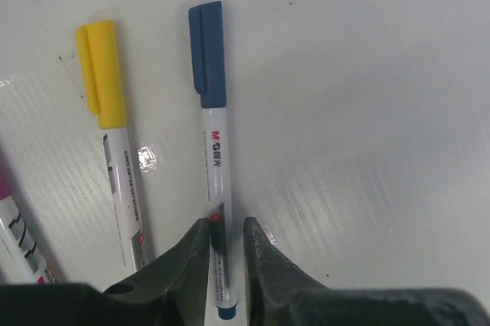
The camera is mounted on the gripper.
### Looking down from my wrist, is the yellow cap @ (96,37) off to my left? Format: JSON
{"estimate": true}

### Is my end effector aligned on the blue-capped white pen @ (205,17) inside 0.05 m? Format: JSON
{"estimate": false}

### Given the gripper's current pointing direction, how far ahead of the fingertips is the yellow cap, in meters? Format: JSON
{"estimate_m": 0.035}

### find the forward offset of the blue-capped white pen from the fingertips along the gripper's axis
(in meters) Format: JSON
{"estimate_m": 0.044}

